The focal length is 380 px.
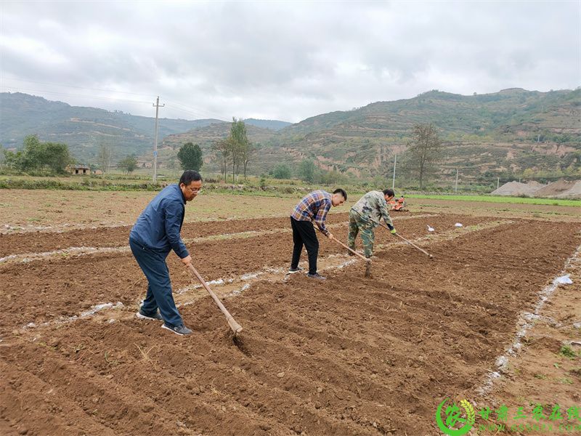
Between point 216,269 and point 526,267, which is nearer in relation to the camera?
point 216,269

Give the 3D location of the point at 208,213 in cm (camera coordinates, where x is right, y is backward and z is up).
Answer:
(-380, -1747, 22)

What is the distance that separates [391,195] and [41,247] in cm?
791

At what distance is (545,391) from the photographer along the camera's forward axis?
3604 mm

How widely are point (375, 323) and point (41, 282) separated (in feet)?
16.9

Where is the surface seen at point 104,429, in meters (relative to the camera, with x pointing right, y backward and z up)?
(-1.35, -2.71, -1.53)

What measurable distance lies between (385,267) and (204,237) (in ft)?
17.8

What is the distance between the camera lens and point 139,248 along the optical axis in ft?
14.0

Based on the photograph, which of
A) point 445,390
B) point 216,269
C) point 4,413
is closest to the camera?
point 4,413

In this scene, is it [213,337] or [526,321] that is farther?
[526,321]

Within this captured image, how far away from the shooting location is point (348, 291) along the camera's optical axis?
6242 mm

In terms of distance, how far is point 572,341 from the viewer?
4645 mm

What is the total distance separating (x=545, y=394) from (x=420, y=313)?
190 cm

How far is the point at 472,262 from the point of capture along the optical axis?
29.2 ft

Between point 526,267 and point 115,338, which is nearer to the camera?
point 115,338

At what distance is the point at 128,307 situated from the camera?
5.16 meters

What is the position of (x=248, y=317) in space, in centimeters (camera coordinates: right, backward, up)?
(-55, -489, -130)

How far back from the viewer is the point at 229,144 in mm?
53125

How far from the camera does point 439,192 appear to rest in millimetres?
52562

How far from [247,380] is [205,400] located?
422 millimetres

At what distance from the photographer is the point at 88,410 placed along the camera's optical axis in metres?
2.90

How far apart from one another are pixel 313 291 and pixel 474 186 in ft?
218

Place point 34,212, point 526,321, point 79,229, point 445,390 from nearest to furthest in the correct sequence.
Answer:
point 445,390 < point 526,321 < point 79,229 < point 34,212
